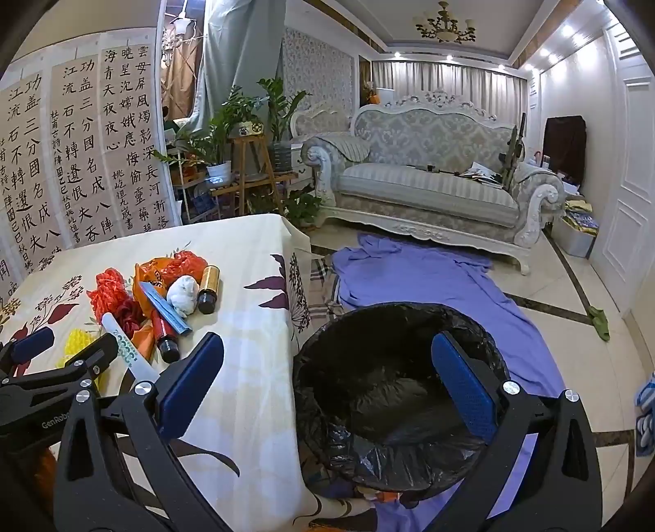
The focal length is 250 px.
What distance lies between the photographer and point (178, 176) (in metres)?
1.292

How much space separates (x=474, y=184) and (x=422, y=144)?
2.394ft

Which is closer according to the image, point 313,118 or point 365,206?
point 365,206

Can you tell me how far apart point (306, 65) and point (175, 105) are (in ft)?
6.485

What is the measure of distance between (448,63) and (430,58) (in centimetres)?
41.8

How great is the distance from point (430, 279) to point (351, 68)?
4531 mm

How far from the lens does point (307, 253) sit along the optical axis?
0.613m

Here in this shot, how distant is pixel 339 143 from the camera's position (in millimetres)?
1722

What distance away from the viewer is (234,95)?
118.8cm

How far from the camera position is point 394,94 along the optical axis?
4508mm

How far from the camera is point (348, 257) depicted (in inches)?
61.23

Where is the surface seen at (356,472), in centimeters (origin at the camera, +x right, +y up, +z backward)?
(2.6, -19.0, -17.2)

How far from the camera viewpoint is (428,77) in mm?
4103

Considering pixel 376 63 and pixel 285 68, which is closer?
pixel 285 68

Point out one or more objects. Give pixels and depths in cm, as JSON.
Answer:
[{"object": "bin", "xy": [410, 462], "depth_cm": 18.7}]

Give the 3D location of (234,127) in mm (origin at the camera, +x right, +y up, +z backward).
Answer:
(-567, 825, -1290)

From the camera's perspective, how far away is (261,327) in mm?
243

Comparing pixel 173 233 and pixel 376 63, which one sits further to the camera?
pixel 376 63
